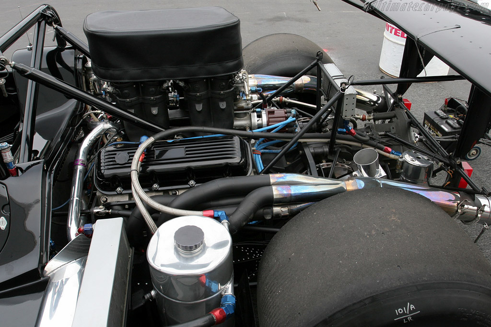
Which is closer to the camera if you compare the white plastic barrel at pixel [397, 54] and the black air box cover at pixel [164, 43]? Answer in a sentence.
Of the black air box cover at pixel [164, 43] and the white plastic barrel at pixel [397, 54], the one nearer the lens is the black air box cover.
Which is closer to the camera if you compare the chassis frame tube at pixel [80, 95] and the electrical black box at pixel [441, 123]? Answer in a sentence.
Of the electrical black box at pixel [441, 123] and the chassis frame tube at pixel [80, 95], the one nearer the lens is the chassis frame tube.
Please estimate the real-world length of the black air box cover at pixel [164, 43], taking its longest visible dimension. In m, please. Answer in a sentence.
Tip to tip, the black air box cover at pixel [164, 43] measures about 0.583 m.
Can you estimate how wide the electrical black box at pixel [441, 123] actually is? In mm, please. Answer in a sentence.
The estimated width of the electrical black box at pixel [441, 123] is 199 mm.
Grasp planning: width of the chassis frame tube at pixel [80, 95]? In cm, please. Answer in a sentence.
The physical width of the chassis frame tube at pixel [80, 95] comes out to 3.6 cm.
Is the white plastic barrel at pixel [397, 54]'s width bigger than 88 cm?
No
